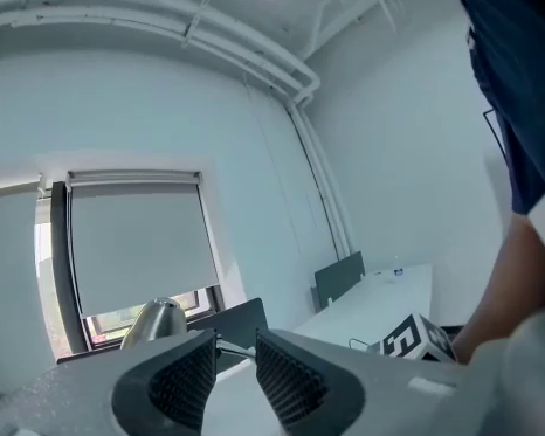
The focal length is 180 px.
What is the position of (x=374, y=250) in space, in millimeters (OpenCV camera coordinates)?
(955, 278, 1542)

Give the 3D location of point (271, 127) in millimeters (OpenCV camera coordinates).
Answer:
(10, -808, 1538)

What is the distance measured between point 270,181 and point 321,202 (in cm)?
60.4

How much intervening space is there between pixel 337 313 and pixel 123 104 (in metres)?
1.683

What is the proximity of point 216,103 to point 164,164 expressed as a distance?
68.1 cm

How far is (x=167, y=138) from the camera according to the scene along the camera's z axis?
81.5 cm

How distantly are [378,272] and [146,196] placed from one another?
1877 millimetres

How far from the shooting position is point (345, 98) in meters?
1.681

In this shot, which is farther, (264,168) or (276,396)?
(264,168)

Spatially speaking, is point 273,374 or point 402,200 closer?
point 273,374

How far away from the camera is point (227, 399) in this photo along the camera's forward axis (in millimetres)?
376

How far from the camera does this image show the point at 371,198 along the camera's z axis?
5.177 ft

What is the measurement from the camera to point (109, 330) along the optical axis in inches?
25.30

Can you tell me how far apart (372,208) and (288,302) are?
1.183 meters

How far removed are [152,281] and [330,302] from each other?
41.59 inches

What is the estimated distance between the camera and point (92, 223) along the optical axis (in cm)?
56.5

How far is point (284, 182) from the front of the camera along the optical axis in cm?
133.8

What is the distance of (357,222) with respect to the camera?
65.29 inches

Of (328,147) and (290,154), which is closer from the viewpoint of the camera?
(290,154)

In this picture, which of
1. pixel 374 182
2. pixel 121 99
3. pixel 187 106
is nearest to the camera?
pixel 121 99

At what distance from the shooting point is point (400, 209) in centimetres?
141.3

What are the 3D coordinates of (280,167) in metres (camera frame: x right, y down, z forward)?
(0.063, -0.390, 1.373)

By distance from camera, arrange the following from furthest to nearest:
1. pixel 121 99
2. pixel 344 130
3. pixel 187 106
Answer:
1. pixel 344 130
2. pixel 187 106
3. pixel 121 99
